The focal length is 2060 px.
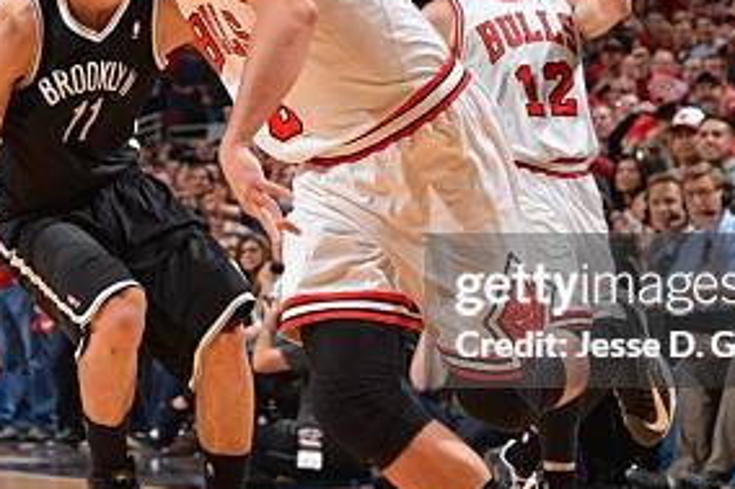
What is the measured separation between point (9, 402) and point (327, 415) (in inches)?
354

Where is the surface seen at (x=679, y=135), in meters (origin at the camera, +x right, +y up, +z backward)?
(1.52, 0.53, -10.15)

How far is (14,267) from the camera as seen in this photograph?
643 cm

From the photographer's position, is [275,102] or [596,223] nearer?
[275,102]

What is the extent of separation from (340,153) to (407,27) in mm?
328

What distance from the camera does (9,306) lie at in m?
13.0

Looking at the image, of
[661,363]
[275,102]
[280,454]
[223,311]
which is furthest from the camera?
[280,454]

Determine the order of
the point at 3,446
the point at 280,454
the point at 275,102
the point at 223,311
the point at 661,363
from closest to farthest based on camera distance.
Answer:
1. the point at 275,102
2. the point at 223,311
3. the point at 661,363
4. the point at 280,454
5. the point at 3,446

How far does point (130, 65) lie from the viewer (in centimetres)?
630

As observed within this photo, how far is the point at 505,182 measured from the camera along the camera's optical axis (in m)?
4.77

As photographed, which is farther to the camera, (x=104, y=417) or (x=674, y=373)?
(x=674, y=373)

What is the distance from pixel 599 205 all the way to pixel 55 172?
1821 mm

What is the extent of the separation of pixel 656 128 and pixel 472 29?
4608 millimetres

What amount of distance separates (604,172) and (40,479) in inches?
132

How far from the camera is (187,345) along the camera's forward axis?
20.9 ft

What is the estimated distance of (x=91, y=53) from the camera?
6195mm

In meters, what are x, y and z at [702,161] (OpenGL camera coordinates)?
(1.51, 0.38, -9.38)

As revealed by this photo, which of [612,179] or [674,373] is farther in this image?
[612,179]

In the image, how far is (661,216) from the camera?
359 inches

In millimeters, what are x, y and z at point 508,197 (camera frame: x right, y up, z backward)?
(324, 107, -4764)

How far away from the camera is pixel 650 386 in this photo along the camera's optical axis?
7480 millimetres

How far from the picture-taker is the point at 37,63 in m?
6.14

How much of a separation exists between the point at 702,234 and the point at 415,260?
446 centimetres
